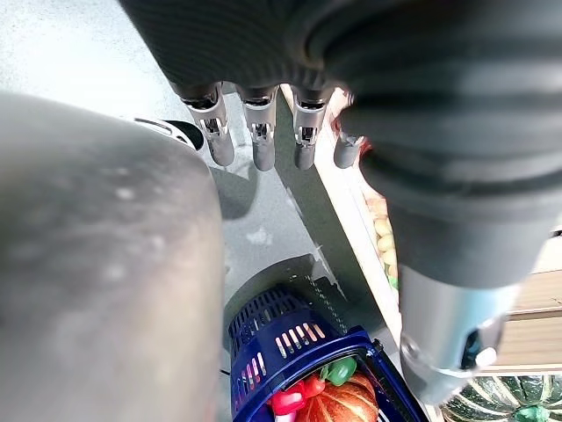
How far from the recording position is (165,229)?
0.400 ft

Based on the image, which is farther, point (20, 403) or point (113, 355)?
point (113, 355)

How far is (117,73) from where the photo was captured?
1.829ft

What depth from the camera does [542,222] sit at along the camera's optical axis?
6.1cm

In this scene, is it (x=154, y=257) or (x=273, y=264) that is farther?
(x=273, y=264)

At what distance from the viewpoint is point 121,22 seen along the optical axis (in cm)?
53.4

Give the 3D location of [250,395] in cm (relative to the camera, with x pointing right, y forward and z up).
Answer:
(-5.9, 46.2, -27.8)

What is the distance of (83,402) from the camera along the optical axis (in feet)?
0.239

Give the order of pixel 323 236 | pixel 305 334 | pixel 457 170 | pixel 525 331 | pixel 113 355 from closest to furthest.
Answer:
1. pixel 457 170
2. pixel 113 355
3. pixel 525 331
4. pixel 305 334
5. pixel 323 236

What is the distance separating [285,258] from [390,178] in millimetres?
747

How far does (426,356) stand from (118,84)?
2.283ft

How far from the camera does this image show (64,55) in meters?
0.530

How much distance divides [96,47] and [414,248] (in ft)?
2.324

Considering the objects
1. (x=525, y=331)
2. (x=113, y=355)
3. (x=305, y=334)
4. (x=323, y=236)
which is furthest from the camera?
(x=323, y=236)

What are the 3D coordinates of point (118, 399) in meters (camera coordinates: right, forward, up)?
(-0.050, 0.082, -0.051)

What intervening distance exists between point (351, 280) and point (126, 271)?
2.233 feet

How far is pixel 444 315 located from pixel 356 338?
1.321 ft

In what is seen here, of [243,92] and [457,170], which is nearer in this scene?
[457,170]

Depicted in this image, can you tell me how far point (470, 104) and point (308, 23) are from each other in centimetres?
3.3

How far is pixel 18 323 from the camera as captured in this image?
0.072 m

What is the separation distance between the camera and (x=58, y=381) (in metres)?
0.071

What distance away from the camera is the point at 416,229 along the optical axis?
0.246 ft

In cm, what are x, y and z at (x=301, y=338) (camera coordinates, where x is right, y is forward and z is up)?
(2.7, 49.3, -19.6)
